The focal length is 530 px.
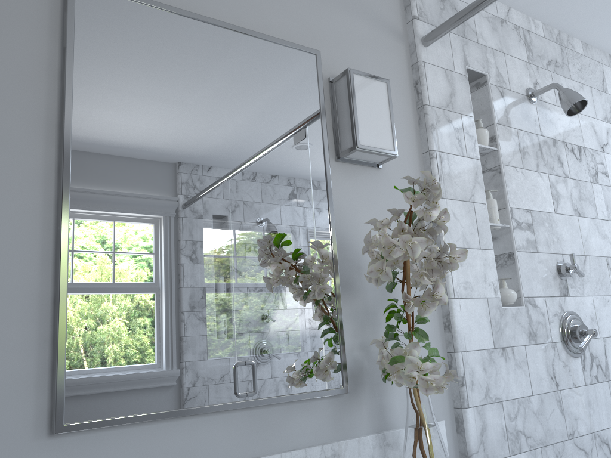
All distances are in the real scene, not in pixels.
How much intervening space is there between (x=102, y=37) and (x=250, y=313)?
2.36 ft

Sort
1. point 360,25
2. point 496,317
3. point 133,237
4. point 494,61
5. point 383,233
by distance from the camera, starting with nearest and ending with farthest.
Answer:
point 133,237 < point 383,233 < point 360,25 < point 496,317 < point 494,61

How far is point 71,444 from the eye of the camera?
1.02 meters

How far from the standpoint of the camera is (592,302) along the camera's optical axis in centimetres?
427

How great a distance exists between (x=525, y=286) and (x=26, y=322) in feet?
13.8

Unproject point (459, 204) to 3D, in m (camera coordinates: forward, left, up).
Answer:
(5.09, -1.49, 0.23)

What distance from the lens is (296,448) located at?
128 centimetres

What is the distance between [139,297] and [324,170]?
2.05ft

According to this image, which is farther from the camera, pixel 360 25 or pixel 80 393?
pixel 360 25

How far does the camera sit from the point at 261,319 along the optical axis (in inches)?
50.0

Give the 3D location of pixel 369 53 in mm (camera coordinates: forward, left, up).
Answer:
(1730, -210, 575)

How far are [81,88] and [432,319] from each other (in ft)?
3.79

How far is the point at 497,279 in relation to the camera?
4.59 metres

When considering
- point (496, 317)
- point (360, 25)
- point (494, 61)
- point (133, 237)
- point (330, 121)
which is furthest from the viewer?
point (494, 61)

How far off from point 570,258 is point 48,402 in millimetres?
4354

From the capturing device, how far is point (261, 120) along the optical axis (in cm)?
140

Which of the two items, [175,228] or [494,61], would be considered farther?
[494,61]

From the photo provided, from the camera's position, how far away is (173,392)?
3.66ft

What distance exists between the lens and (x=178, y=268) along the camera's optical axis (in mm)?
1183

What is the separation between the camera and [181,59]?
1.30 meters

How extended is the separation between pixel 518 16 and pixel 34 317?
593 centimetres

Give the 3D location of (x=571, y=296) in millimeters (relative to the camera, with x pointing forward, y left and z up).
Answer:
(4317, -2169, -553)
